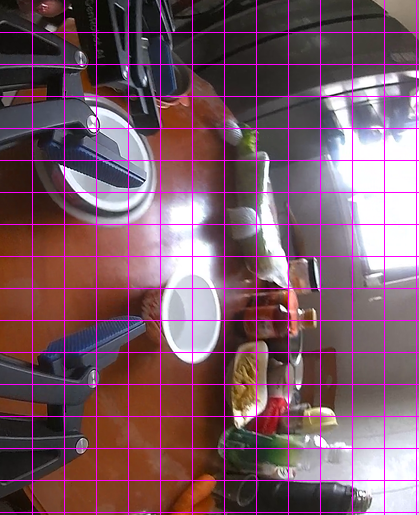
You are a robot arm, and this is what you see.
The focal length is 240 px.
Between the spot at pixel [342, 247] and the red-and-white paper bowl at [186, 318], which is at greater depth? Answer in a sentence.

Looking at the spot at pixel [342, 247] and the red-and-white paper bowl at [186, 318], the one further back is the spot at pixel [342, 247].

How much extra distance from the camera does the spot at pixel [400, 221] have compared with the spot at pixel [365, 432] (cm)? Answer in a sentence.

The difference in camera distance, the spot at pixel [400, 221] minus the spot at pixel [365, 432], is 42.4 cm.

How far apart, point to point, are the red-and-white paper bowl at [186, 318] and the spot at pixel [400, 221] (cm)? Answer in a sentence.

The vector from the red-and-white paper bowl at [186, 318] to the spot at pixel [400, 221] has a length of 154.6 cm.

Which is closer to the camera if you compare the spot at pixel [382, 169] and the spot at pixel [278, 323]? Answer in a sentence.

For the spot at pixel [382, 169] versus the spot at pixel [278, 323], closer to the camera is the spot at pixel [278, 323].

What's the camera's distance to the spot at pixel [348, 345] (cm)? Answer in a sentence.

From where the picture was taken, the spot at pixel [348, 345] is about 122.9 cm away.

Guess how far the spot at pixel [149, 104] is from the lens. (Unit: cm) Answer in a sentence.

The spot at pixel [149, 104] lies at roughly 13.2 cm from the camera.

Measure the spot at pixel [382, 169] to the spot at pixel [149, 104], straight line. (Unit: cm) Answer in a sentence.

The 3D distance between the spot at pixel [382, 169] and the spot at pixel [149, 104] comes to 167.2 cm.

